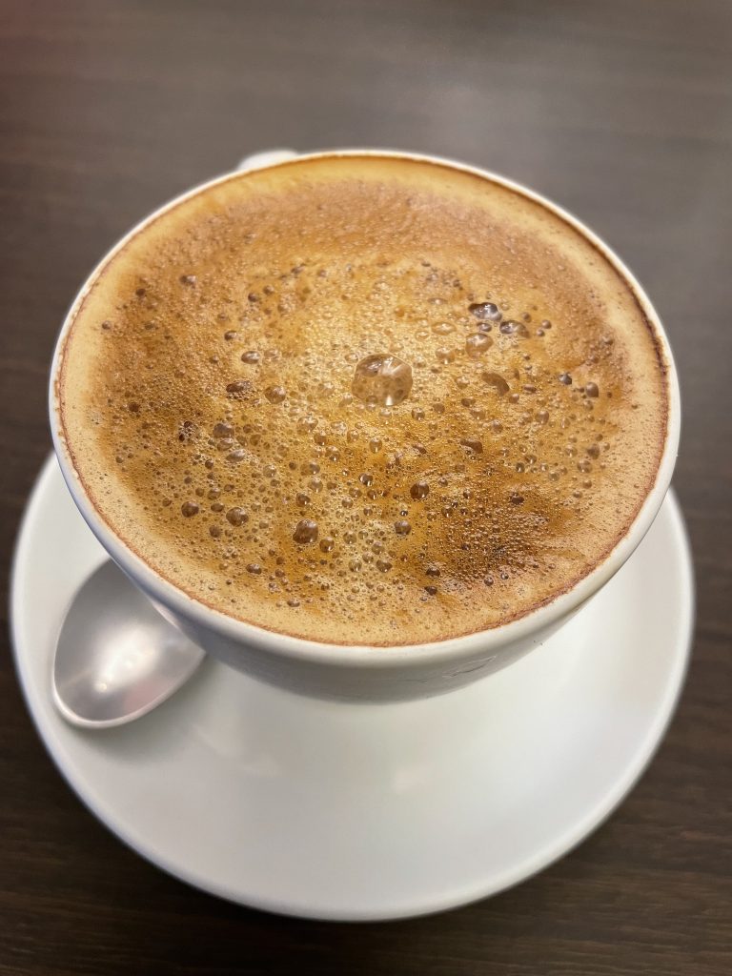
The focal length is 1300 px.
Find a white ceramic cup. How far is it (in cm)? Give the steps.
Position in the image: (372, 661)
Endpoints: (143, 588), (660, 505)
Apparent size = √((660 − 143)² + (588 − 505)²) = 524 px
Physical size ≈ 8.4 cm
Depth = focal length × physical size / apparent size = 1300 × 8.4 / 524 = 20.8 cm
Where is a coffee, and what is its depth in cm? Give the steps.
Position in the image: (365, 400)
Endpoints: (57, 380), (662, 424)
Apparent size = √((662 − 57)² + (424 − 380)²) = 607 px
Physical size ≈ 10.5 cm
Depth = focal length × physical size / apparent size = 1300 × 10.5 / 607 = 22.5 cm
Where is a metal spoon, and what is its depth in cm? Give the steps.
Position in the image: (117, 654)
Endpoints: (108, 726), (125, 576)
Apparent size = √((125 − 108)² + (726 − 576)²) = 151 px
Physical size ≈ 2.9 cm
Depth = focal length × physical size / apparent size = 1300 × 2.9 / 151 = 25.0 cm
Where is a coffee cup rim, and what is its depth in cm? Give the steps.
Position in the image: (371, 651)
Endpoints: (78, 499), (674, 456)
Apparent size = √((674 − 78)² + (499 − 456)²) = 598 px
Physical size ≈ 9.5 cm
Depth = focal length × physical size / apparent size = 1300 × 9.5 / 598 = 20.7 cm
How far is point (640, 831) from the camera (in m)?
0.26
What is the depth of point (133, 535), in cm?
21.2
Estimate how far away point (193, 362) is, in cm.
22.9
